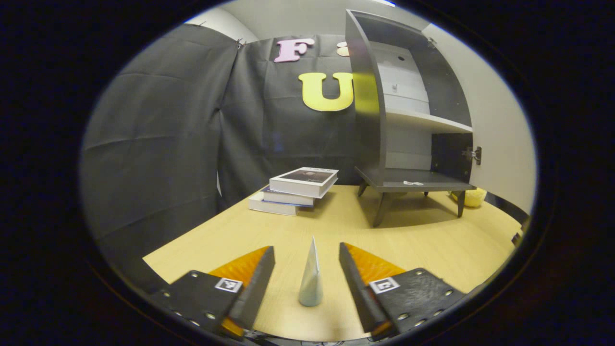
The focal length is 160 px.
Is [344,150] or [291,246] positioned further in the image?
[344,150]

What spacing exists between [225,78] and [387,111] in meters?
1.006

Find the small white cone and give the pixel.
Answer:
[310, 276]

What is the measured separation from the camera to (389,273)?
0.241 feet

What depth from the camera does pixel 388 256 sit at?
24.7 cm

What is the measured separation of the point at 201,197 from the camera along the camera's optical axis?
2.245ft

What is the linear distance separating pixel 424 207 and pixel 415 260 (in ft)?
1.095

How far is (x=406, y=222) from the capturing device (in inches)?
14.70

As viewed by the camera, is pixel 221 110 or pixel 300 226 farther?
pixel 221 110

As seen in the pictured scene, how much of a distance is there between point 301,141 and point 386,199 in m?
0.561

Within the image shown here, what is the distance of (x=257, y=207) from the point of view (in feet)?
1.551

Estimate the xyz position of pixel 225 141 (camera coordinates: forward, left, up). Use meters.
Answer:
(0.799, 0.487, 0.227)

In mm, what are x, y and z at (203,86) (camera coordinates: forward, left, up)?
(590, 603, 586)

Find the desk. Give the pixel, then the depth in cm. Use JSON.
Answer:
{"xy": [423, 245], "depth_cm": 25.4}

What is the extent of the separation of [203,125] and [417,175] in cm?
102.1

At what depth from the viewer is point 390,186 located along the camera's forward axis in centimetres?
31.5

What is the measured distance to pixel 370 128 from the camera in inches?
15.62

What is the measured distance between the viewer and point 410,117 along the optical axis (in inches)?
12.20

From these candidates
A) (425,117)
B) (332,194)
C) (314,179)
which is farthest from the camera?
(332,194)
